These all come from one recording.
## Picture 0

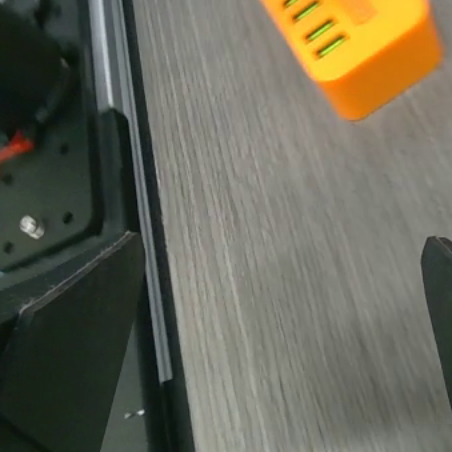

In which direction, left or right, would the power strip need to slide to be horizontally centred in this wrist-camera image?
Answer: left
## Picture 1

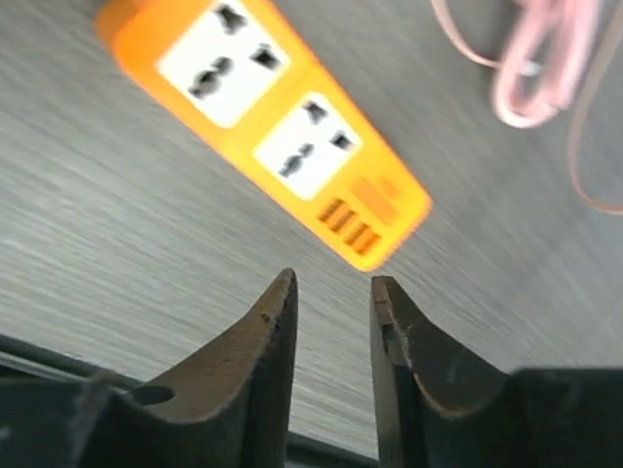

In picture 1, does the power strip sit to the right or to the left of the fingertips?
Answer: left
